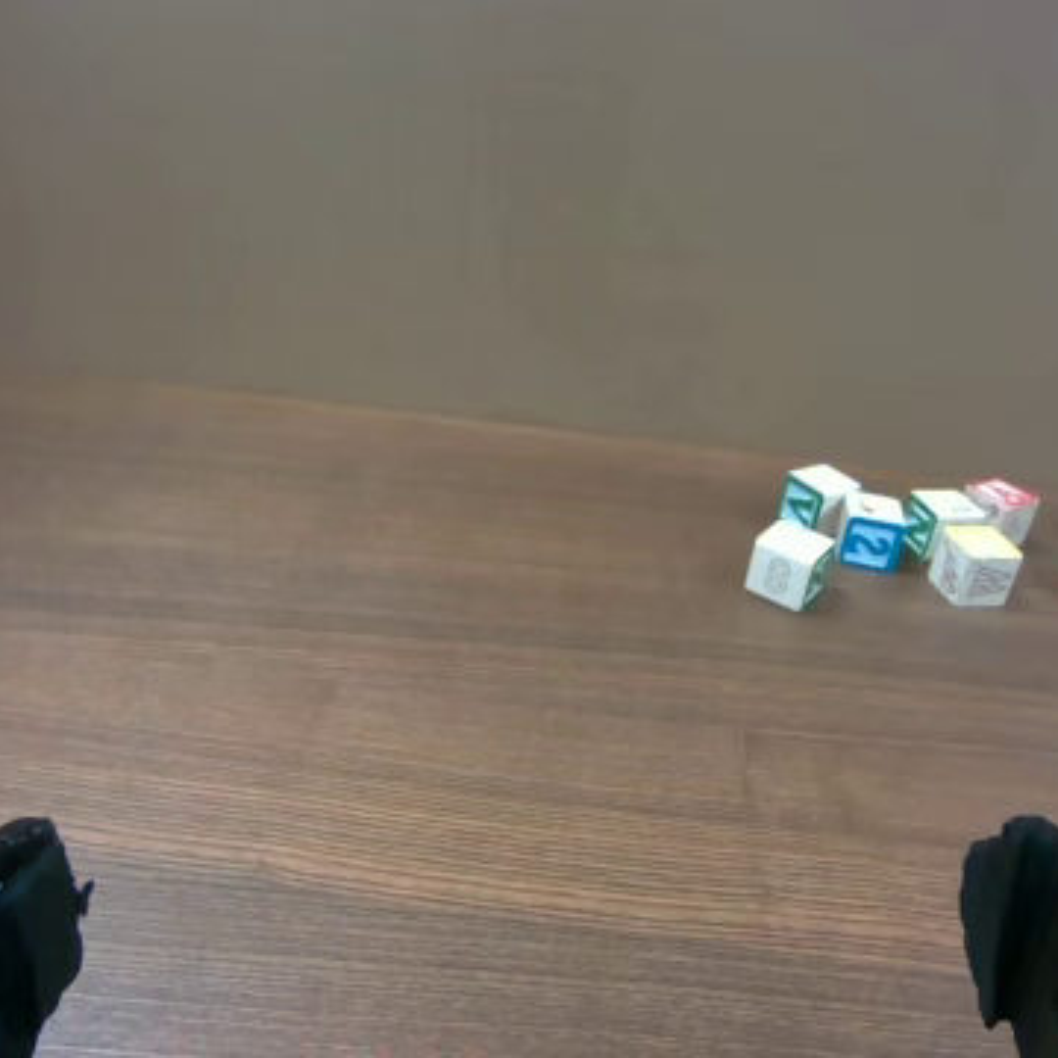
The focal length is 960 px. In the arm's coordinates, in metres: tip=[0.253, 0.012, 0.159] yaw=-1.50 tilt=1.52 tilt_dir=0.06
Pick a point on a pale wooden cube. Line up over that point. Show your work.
Pale wooden cube: at (792, 556)
Spot straight below the gripper: below the picture
Gap right in the picture: about 0.137 m
Gap up in the picture: about 0.325 m
Picture right, in the arm's axes = (cos(yaw), sin(yaw)) = (cos(-1.50), sin(-1.50)) = (0.071, -0.997)
Picture up, in the arm's axes = (-sin(yaw), cos(yaw)) = (0.997, 0.071)
Move = gap right * picture right + gap up * picture up = 0.137 * (0.071, -0.997) + 0.325 * (0.997, 0.071) = (0.334, -0.114) m
Goal = tip + move = (0.253, 0.012) + (0.334, -0.114) = (0.587, -0.102) m
Length of the move = sqrt(0.334^2 + (-0.114)^2) = 0.353 m
Lined up before moving (within 0.02 m)? 0.353 >= 0.02, so no
